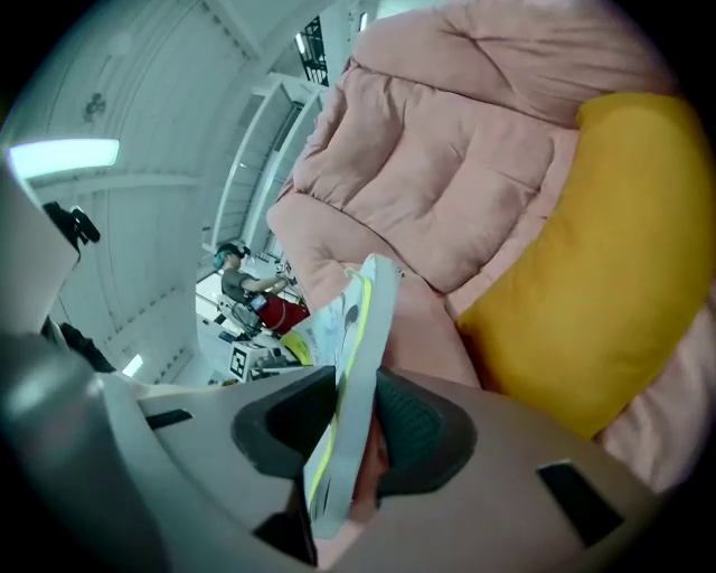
Operator: Depth to point <430, 241>, please. Round it.
Robot: Around 28 cm.
Operator: Compute the depth of point <436, 320> in camera coordinates. Round it.
Robot: Around 19 cm.
Operator: how far away is point <340, 137> from point <469, 280>
Round it.
Robot: Around 40 cm.
Operator: From the camera, how far is point <449, 281>? Round it.
Robot: Around 27 cm.
